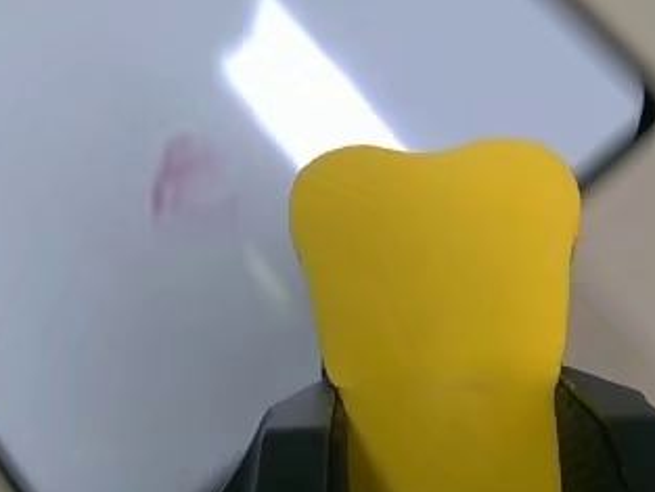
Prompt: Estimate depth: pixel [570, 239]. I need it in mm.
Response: approx. 100 mm

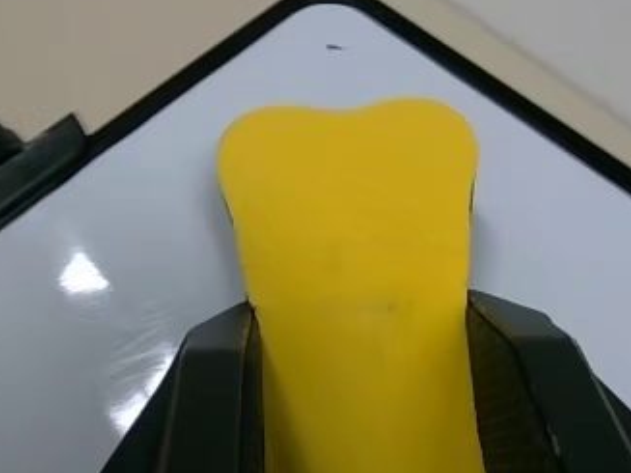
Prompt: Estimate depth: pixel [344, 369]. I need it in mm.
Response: approx. 96 mm

